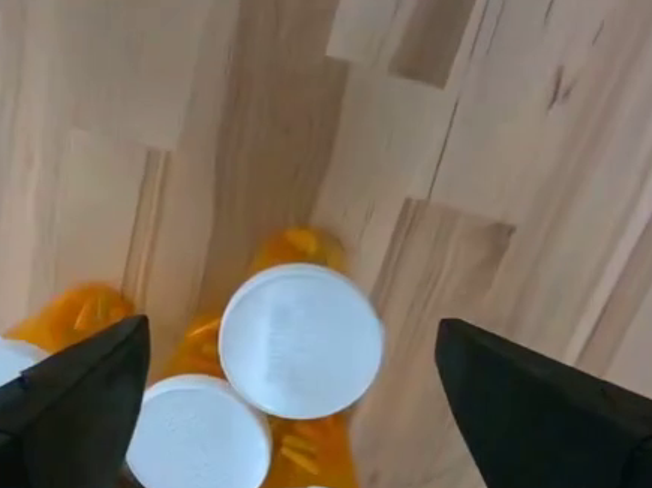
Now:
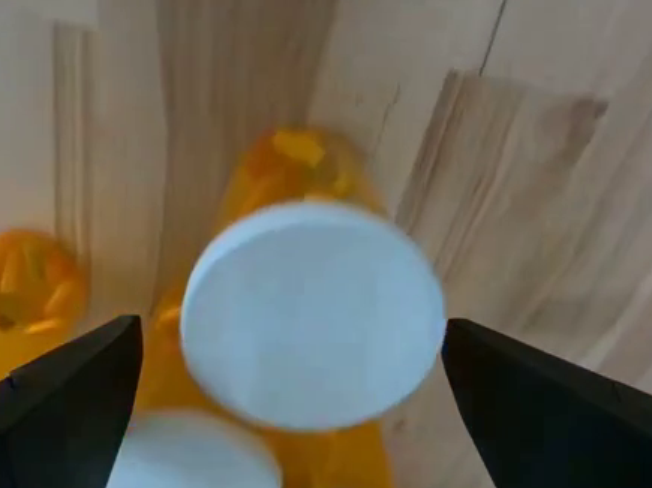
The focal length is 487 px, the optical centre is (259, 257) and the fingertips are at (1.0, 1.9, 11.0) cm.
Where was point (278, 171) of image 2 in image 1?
[286, 253]
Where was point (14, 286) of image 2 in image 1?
[85, 325]
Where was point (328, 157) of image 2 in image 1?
[323, 248]
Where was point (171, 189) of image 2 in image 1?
[210, 263]
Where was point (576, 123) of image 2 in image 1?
[495, 239]
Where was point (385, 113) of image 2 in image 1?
[364, 223]
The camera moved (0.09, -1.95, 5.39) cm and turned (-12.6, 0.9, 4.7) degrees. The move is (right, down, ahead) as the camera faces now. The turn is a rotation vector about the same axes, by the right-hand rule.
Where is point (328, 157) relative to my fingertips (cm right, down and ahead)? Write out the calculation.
Match in image 1: (323, 248)
Lens distortion: small
With the camera's turn undone = (323, 248) rotated by (12.6, -0.9, -4.7) degrees = (312, 134)
Parallax in y = 134 - 157 = -23 px
Pixels from centre = 134 - 257 = -123 px
Depth = (focal length * move down - pixels from centre * move ahead) / parallax = (487 * (-1.95) - (-123) * 5.39) / (-23) = (-949.65 - (-662.97)) / (-23) = -286.68 / (-23) = 12.5 cm
Right of the camera = (x - centre x) * depth / focal length = (328 - 259) * 12.5 / 487 = 1.8 cm
Down from the camera = (y - centre y) * depth / focal length = (157 - 257) * 12.5 / 487 = -2.6 cm
From the fingertips = (right, down, depth) - fingertips = (1.8, -2.6, 12.5) - (1.0, 1.9, 11.0) = (0.8, -4.5, 1.5) cm
Between the fingers? no
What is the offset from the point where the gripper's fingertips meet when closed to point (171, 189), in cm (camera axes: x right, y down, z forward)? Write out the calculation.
Match in image 1: (210, 263)
Lens distortion: small
With the camera's turn undone = (210, 263) rotated by (12.6, -0.9, -4.7) degrees = (197, 159)
Parallax in y = 159 - 189 = -30 px
Pixels from centre = 159 - 257 = -98 px
Depth = (focal length * move down - pixels from centre * move ahead) / parallax = (487 * (-1.95) - (-98) * 5.39) / (-30) = (-949.65 - (-528.22)) / (-30) = -421.43 / (-30) = 14.0 cm
Right of the camera = (x - centre x) * depth / focal length = (171 - 259) * 14.0 / 487 = -2.5 cm
Down from the camera = (y - centre y) * depth / focal length = (189 - 257) * 14.0 / 487 = -2.0 cm
From the fingertips = (right, down, depth) - fingertips = (-2.5, -2.0, 14.0) - (1.0, 1.9, 11.0) = (-3.5, -3.9, 3.0) cm
Between the fingers? no
